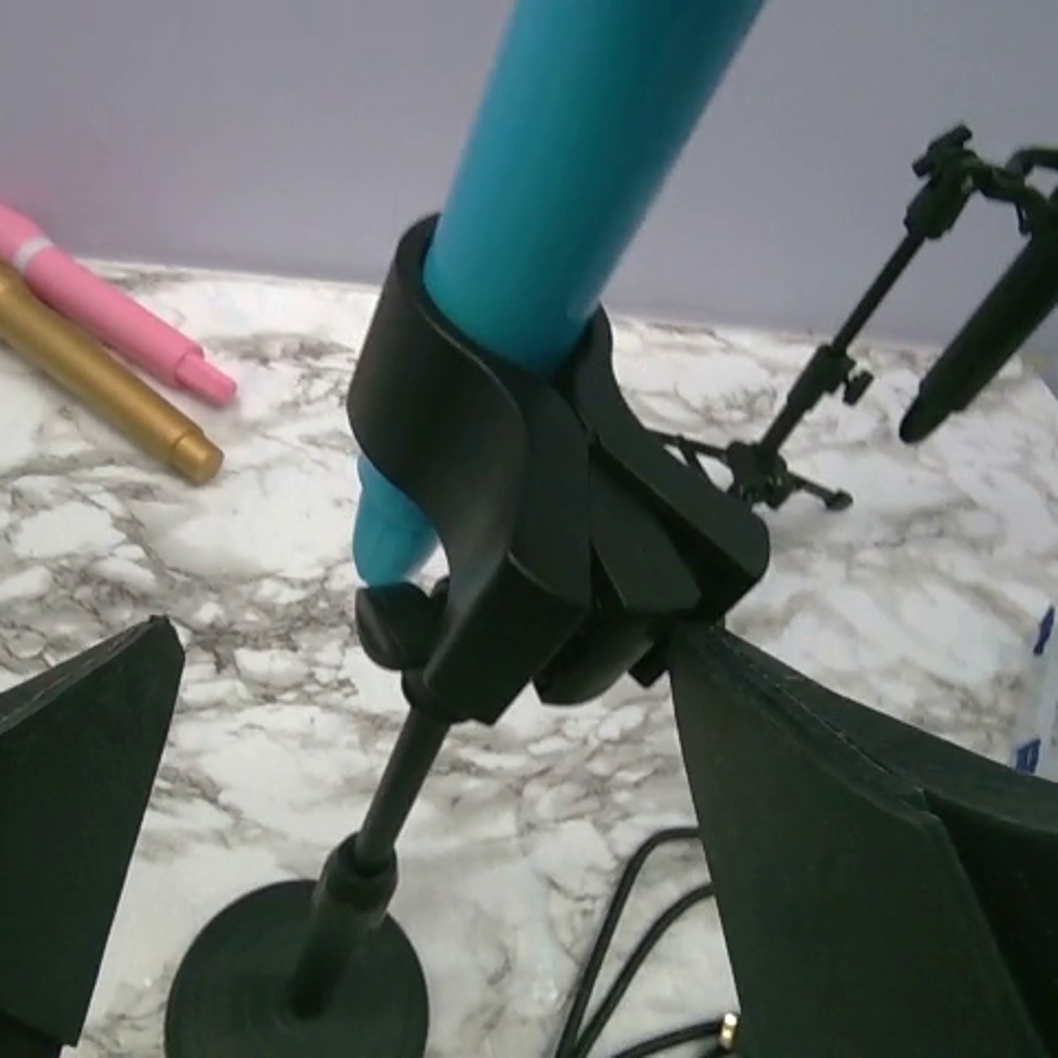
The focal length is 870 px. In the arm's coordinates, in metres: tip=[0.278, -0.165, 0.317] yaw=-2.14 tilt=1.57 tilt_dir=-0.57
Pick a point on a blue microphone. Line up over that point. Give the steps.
Blue microphone: pixel (600, 89)
Going straight down, the gripper lands at: (429, 648)
Error right in the picture ≈ 0.009 m
Error up in the picture ≈ 0.047 m
Picture right, in the arm's axes = (cos(yaw), sin(yaw)) = (cos(-2.14), sin(-2.14)) = (-0.539, -0.842)
Picture up, in the arm's axes = (-sin(yaw), cos(yaw)) = (0.842, -0.539)
Move = error right × picture right + error up × picture up = 0.009 × (-0.539, -0.842) + 0.047 × (0.842, -0.539) = (0.035, -0.033) m
New position = tip + move = (0.278, -0.165) + (0.035, -0.033) = (0.313, -0.198) m
Distance to move = √(0.035² + (-0.033)²) = 0.048 m
Lined up before the move (within 0.02 m)? 0.048 ≥ 0.02, so no
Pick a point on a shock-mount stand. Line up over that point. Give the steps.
Shock-mount stand: pixel (585, 541)
Going straight down, the gripper lands at: (429, 648)
Error right in the picture ≈ 0.019 m
Error up in the picture ≈ 0.005 m
Picture right, in the arm's axes = (cos(yaw), sin(yaw)) = (cos(-2.14), sin(-2.14)) = (-0.539, -0.842)
Picture up, in the arm's axes = (-sin(yaw), cos(yaw)) = (0.842, -0.539)
Move = error right × picture right + error up × picture up = 0.019 × (-0.539, -0.842) + 0.005 × (0.842, -0.539) = (-0.006, -0.019) m
New position = tip + move = (0.278, -0.165) + (-0.006, -0.019) = (0.272, -0.184) m
Distance to move = √((-0.006)² + (-0.019)²) = 0.01992 m
Lined up before the move (within 0.02 m)? 0.01992 < 0.02, so yes
